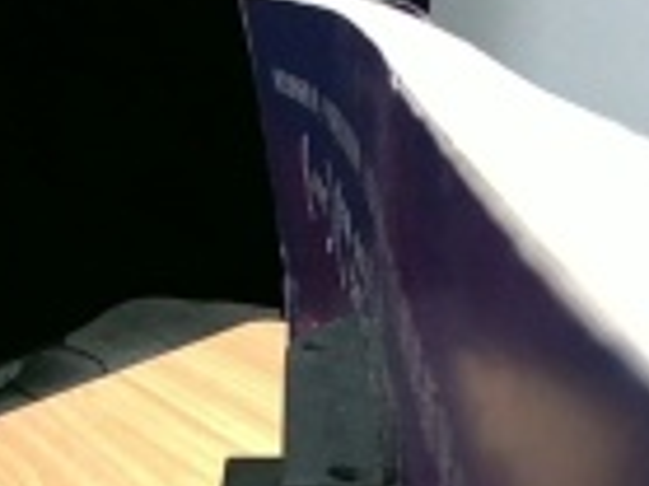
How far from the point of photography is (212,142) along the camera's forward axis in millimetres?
1796

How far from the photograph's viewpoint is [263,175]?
1.867 meters

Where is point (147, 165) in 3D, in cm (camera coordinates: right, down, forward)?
(-30.0, -12.8, 174.1)

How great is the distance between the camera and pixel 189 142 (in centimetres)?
177.3

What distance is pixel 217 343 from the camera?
0.711m

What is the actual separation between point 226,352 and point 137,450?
0.136 metres

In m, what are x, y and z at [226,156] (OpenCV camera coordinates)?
(-0.173, -0.150, 1.820)

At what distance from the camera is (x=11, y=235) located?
1.619 m

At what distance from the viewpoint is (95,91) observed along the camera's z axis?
1.625 meters

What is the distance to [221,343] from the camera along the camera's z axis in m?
0.711

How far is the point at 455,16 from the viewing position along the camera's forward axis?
1.834 metres

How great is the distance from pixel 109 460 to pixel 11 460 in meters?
0.057

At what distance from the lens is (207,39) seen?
67.88 inches

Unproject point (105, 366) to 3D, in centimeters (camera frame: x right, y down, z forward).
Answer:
(-42.4, 24.2, 195.4)
